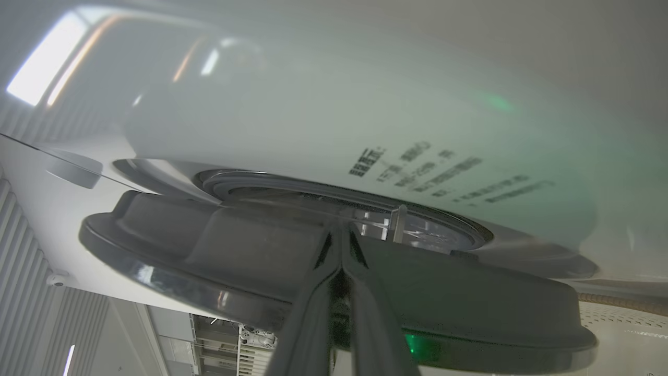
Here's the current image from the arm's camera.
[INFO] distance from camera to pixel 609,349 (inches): 13.2
